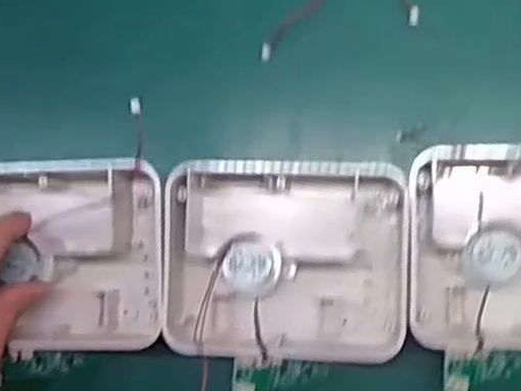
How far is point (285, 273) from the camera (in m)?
0.377
